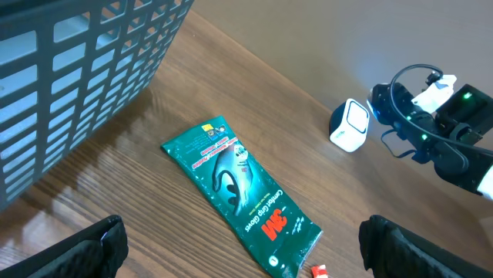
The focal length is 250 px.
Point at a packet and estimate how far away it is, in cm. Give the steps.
Position in the image: (278, 234)
Edges: (188, 130), (303, 261)
Size in pixels = sqrt((303 - 188)^2 + (261 - 130)^2) = 174 px
Physical size: about 29.1 cm
Depth = focal length * physical size / size in pixels = 250 * 29.1 / 174 = 41.8 cm
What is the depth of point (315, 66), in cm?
72.7
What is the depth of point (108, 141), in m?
0.36
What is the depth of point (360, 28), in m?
0.63
